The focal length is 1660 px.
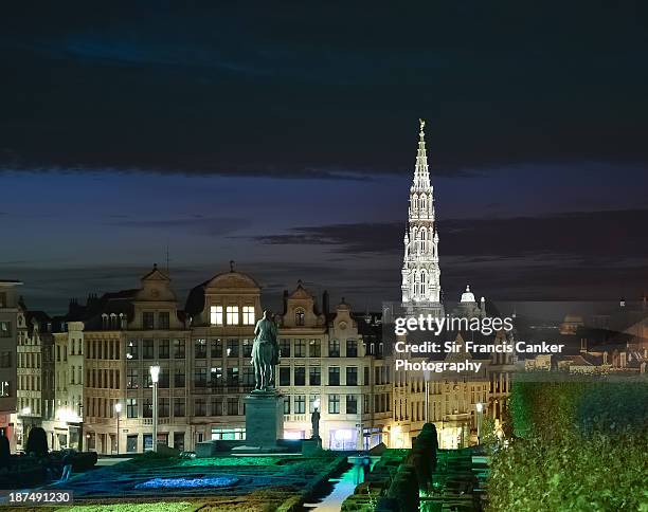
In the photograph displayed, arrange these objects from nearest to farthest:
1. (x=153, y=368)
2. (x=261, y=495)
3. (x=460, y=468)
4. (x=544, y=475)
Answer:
(x=544, y=475) → (x=261, y=495) → (x=460, y=468) → (x=153, y=368)

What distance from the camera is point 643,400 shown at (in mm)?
55750

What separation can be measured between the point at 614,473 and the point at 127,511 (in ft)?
69.5

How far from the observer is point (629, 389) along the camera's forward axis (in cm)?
5769

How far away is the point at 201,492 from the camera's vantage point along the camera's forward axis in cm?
4700

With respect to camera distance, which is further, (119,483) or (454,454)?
(454,454)

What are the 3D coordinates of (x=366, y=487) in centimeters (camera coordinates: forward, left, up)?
(4328, -112, -604)

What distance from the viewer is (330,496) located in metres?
49.3

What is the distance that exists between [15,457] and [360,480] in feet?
60.1

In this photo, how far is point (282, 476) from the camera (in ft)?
172

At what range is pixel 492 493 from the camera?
3350 centimetres

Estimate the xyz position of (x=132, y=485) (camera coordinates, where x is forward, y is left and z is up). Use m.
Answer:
(50.06, 5.77, -6.92)

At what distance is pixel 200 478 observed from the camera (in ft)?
170

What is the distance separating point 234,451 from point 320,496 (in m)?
16.7

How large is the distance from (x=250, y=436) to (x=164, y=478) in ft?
47.0

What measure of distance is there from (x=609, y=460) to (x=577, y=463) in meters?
0.50

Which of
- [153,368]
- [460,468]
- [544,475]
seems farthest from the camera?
[153,368]

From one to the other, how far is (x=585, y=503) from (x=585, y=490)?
103 cm

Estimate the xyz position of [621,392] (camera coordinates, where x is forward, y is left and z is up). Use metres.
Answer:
(56.84, -10.18, -4.70)

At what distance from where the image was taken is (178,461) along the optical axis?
6041 centimetres

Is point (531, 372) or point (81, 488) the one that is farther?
point (531, 372)

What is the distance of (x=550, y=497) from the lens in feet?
75.0

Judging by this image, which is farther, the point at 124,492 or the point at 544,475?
the point at 124,492
